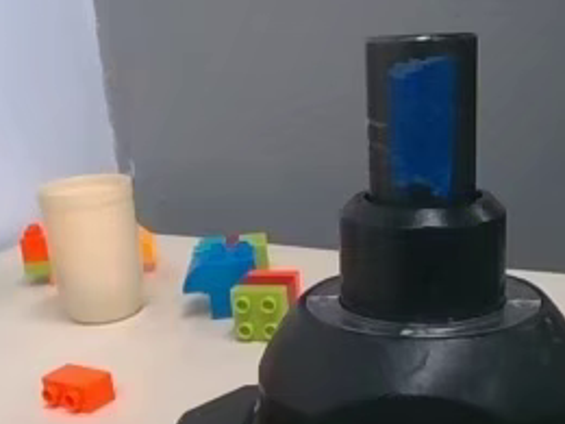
Between point [103, 231] and point [57, 35], the one more in the foreground is point [103, 231].
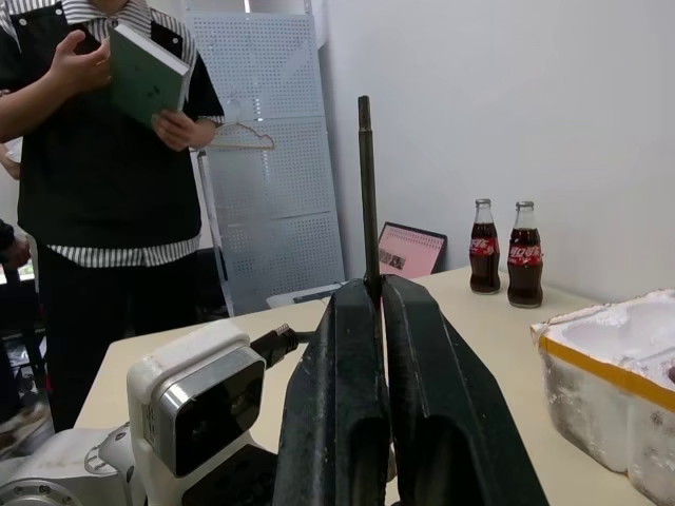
Between point [542, 416] and point [170, 150], the one more in the foreground is point [542, 416].
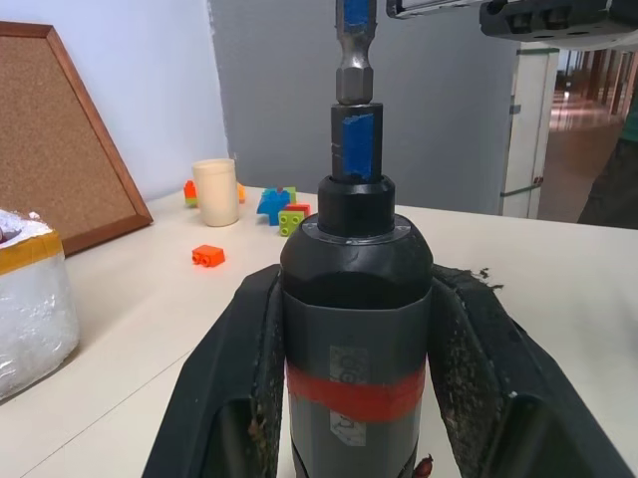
Between point [210, 350] and point [56, 147], the one more in the foreground is point [210, 350].
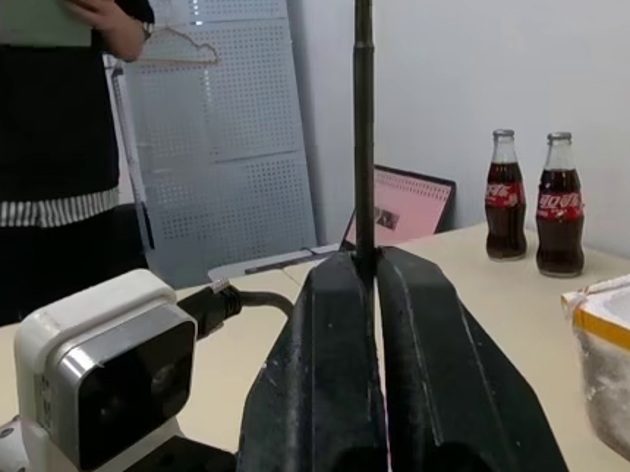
Between the rod at [364, 115] and the person at [8, 84], the one more in the foreground is the rod.
